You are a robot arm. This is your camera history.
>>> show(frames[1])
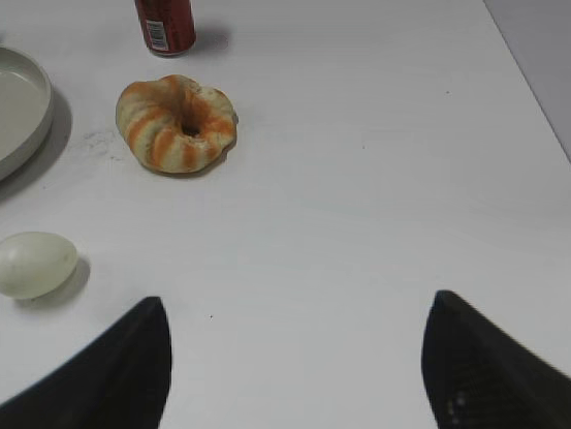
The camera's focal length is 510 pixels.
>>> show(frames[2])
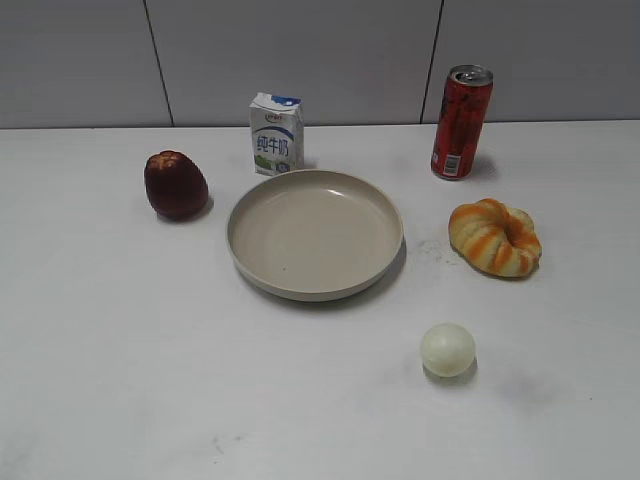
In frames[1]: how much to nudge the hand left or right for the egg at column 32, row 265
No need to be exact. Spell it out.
Left by seventeen centimetres
